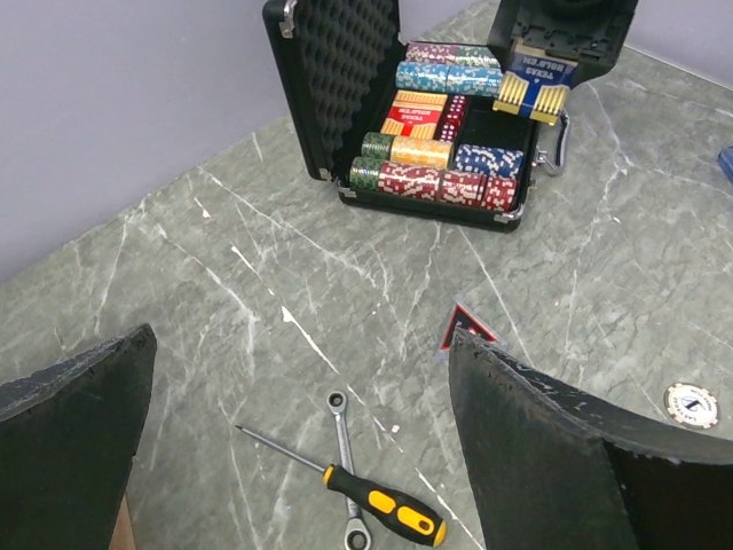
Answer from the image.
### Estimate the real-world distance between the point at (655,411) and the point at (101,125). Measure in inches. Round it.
25in

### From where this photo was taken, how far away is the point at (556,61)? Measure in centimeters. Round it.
48cm

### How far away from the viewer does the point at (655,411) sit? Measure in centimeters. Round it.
44cm

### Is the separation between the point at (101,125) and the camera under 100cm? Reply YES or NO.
YES

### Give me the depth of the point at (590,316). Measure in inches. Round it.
19in

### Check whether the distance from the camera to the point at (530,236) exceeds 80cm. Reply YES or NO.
NO

